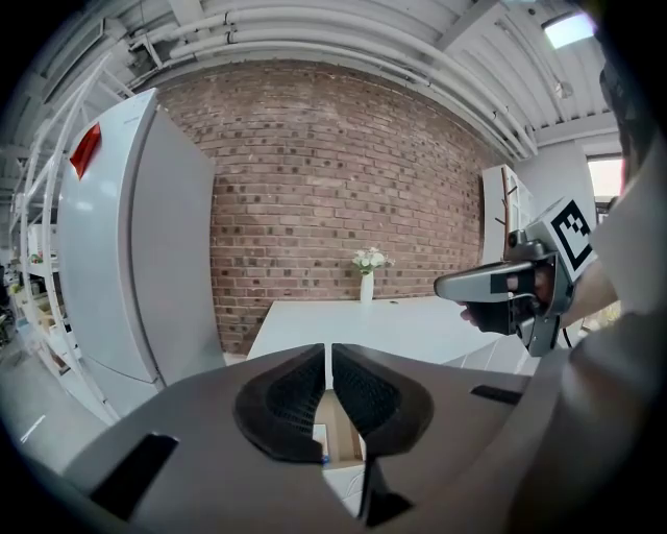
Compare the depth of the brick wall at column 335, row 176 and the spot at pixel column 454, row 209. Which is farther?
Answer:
the spot at pixel column 454, row 209
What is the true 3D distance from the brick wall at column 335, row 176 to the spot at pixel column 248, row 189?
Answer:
50.3 cm
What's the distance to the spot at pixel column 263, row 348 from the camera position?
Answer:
45.9 cm
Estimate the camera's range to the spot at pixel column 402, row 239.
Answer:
101.2 cm
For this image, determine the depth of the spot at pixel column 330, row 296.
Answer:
95.7 cm
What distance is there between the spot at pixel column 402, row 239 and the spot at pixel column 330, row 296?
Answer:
62.0 cm
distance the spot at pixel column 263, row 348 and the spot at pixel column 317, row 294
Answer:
50.9 cm
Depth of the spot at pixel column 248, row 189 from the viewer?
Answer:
76.9 cm
